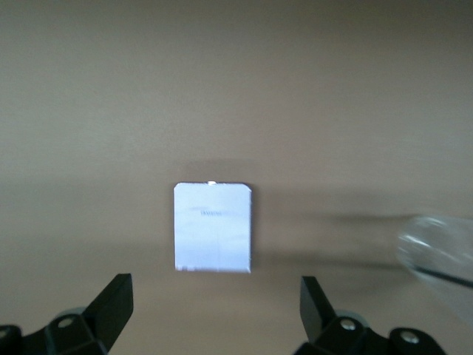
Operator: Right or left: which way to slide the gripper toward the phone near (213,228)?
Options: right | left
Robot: left
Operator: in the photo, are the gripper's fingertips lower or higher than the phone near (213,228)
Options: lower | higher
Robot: lower
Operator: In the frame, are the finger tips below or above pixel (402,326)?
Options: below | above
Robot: above
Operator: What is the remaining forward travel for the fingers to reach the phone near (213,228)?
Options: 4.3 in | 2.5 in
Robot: 4.3 in
